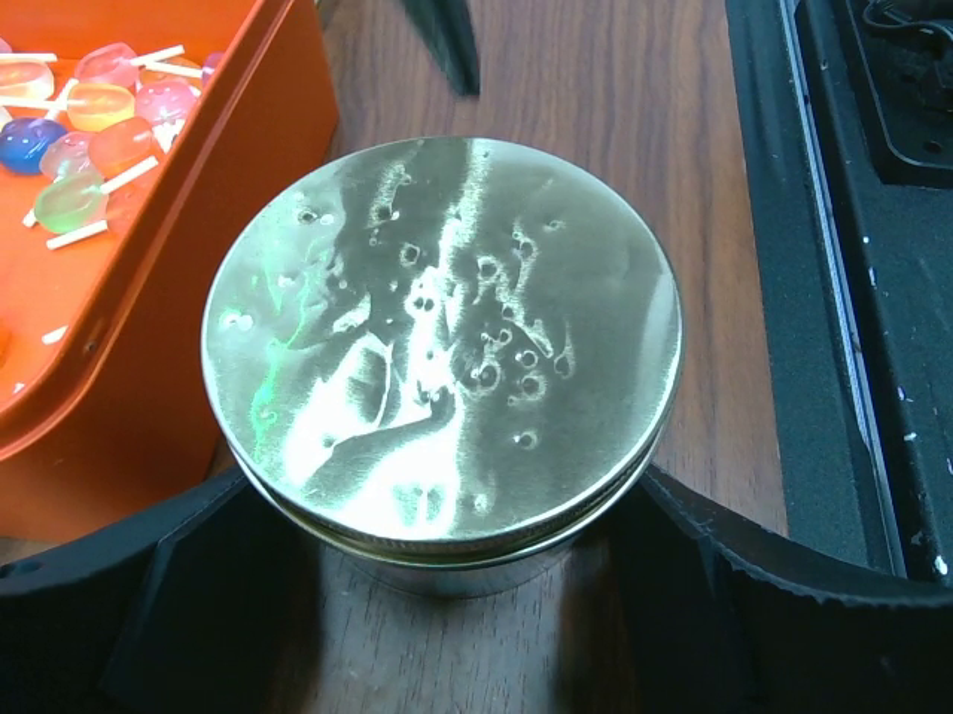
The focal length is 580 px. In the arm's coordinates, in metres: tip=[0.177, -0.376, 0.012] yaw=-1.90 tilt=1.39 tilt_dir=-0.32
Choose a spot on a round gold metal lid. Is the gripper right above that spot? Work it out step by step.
Round gold metal lid: at (441, 330)
Spot straight below the gripper: (454, 457)
Error right in the image ≈ 0.003 m
Error up in the image ≈ -0.001 m
Image right, in the arm's axes = (cos(yaw), sin(yaw)) = (cos(-1.90), sin(-1.90)) = (-0.323, -0.946)
Image up, in the arm's axes = (-sin(yaw), cos(yaw)) = (0.946, -0.323)
Move = error right × image right + error up × image up = 0.003 × (-0.323, -0.946) + (-0.001) × (0.946, -0.323) = (-0.002, -0.003) m
Goal = tip + move = (0.177, -0.376) + (-0.002, -0.003) = (0.175, -0.379) m
Distance to move = √((-0.002)² + (-0.003)²) = 0.004 m
Lined up (within 0.02 m)? 0.004 < 0.02, so yes
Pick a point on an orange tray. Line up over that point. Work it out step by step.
Orange tray: at (107, 424)
Spot straight below the gripper: (454, 457)
Error right in the image ≈ -0.065 m
Error up in the image ≈ -0.007 m, after correcting for the viewing angle (in raw pixels, the point is above the landing spot)
Image right, in the arm's axes = (cos(yaw), sin(yaw)) = (cos(-1.90), sin(-1.90)) = (-0.323, -0.946)
Image up, in the arm's axes = (-sin(yaw), cos(yaw)) = (0.946, -0.323)
Move = error right × image right + error up × image up = -0.065 × (-0.323, -0.946) + (-0.007) × (0.946, -0.323) = (0.014, 0.064) m
Goal = tip + move = (0.177, -0.376) + (0.014, 0.064) = (0.191, -0.312) m
Distance to move = √(0.014² + 0.064²) = 0.066 m
Lined up before moving (within 0.02 m)? 0.066 ≥ 0.02, so no
